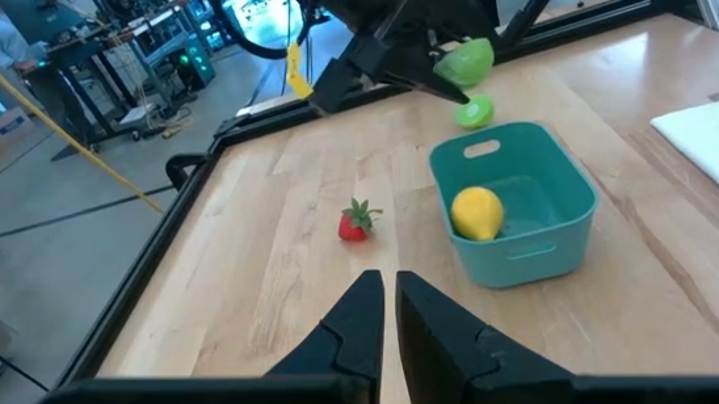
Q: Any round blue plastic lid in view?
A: No.
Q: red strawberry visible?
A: Yes.
